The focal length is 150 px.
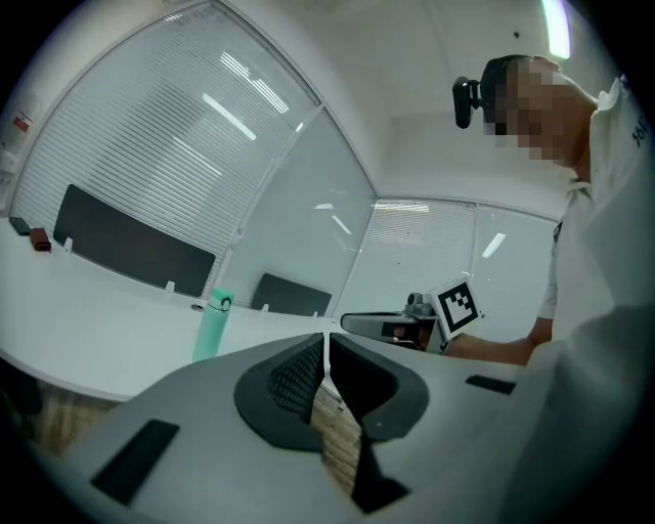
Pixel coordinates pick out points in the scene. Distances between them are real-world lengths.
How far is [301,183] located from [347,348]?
1126 mm

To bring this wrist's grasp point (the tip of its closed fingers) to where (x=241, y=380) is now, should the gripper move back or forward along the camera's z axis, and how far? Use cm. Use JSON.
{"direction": "back", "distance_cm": 6.2}

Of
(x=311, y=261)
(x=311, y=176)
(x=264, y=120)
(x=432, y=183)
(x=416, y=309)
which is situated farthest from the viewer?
(x=432, y=183)

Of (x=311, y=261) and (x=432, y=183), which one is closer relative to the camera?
(x=311, y=261)

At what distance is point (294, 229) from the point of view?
3.492 feet

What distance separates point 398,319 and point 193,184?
914 mm

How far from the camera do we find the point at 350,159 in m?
1.371

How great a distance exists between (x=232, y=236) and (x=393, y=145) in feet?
8.677

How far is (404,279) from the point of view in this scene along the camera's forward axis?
4.607 feet

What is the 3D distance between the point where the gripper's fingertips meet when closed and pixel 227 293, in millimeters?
334

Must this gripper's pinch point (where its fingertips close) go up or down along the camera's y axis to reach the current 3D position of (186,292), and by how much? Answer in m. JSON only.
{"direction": "down", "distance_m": 0.106}

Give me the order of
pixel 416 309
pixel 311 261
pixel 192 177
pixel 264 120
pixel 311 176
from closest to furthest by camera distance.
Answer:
pixel 416 309 → pixel 192 177 → pixel 264 120 → pixel 311 176 → pixel 311 261

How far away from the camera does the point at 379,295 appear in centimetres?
149.2

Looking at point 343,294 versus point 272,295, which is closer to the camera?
point 272,295

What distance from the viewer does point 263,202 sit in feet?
2.803

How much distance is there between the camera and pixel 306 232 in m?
1.153

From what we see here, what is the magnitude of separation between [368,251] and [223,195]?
4.818 feet

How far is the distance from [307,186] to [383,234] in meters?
1.029

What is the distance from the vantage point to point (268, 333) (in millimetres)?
706

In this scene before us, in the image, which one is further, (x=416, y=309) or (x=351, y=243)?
(x=351, y=243)

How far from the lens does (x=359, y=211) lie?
1.662 metres

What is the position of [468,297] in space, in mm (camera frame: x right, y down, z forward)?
(192, 52, 164)

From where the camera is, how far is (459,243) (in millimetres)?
1214

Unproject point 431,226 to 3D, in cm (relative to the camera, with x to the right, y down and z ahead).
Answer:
(108.4, -34.0, 141.3)

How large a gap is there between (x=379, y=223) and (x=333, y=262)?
783mm

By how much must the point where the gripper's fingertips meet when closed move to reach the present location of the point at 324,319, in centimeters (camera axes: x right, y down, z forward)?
(-2.8, 54.3, 135.2)

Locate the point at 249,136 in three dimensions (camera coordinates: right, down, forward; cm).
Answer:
(-43.5, -68.9, 67.7)
